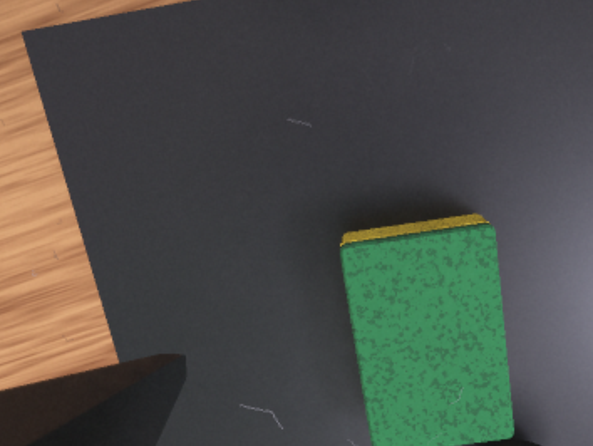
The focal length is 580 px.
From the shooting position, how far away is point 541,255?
230 millimetres

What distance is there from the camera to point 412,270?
0.693 feet

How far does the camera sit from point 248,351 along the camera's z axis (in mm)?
253

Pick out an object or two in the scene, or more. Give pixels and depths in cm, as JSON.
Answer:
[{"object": "sponge", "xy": [429, 332], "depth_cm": 21.5}]

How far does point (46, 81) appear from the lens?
0.241 m

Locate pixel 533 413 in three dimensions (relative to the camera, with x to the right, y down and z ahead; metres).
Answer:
(0.105, 0.085, 0.243)

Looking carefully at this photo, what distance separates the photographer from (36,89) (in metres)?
0.243

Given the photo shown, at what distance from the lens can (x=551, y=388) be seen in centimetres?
24.0

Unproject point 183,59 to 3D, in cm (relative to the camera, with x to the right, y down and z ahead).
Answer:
(-4.2, -6.2, 23.3)

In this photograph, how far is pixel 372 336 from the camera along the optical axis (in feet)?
0.714

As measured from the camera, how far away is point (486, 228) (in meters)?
0.205
